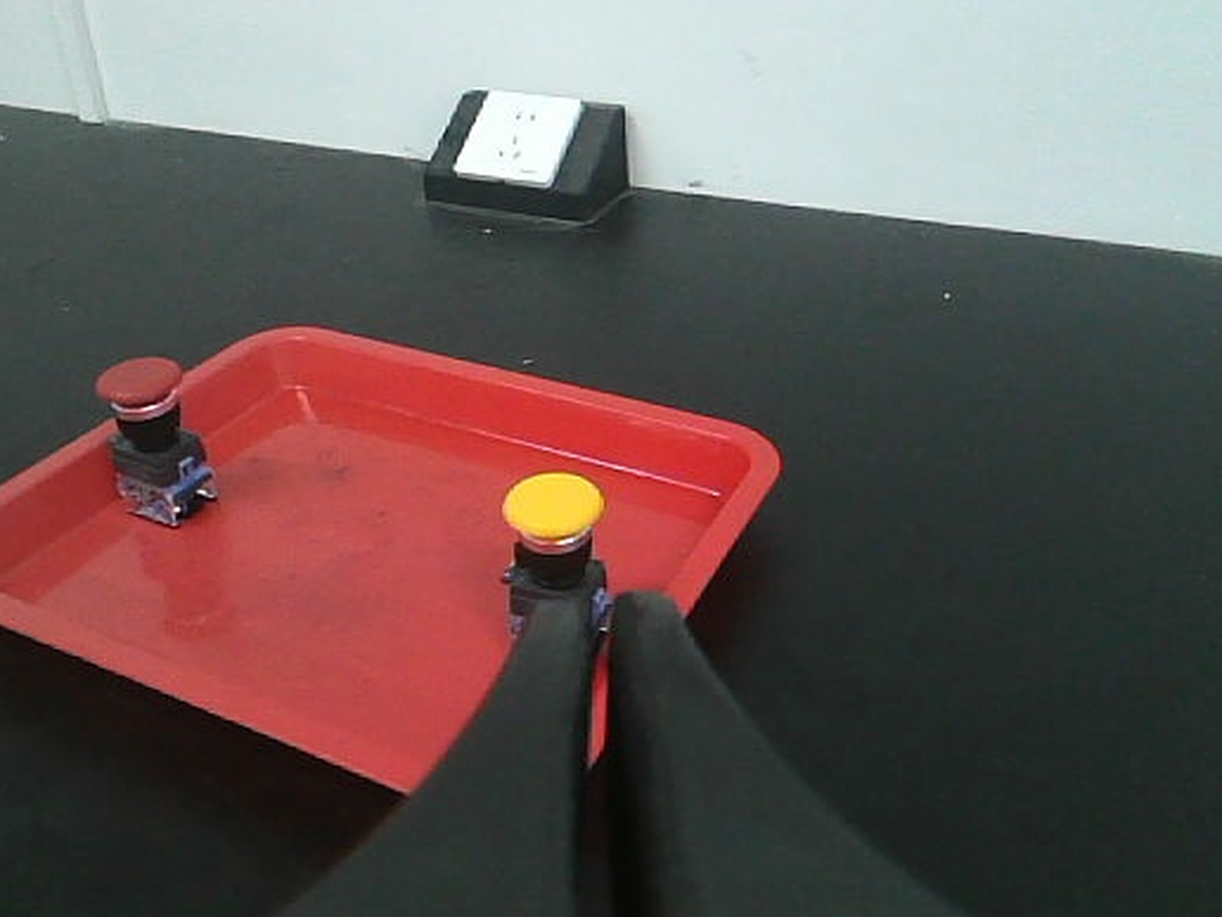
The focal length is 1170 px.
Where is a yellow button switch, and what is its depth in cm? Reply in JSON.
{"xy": [555, 505], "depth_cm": 45.3}
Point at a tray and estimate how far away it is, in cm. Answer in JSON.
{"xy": [327, 607], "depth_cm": 52.1}
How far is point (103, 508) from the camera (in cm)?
59.1
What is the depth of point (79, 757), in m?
0.454
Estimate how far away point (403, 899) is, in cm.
6.8
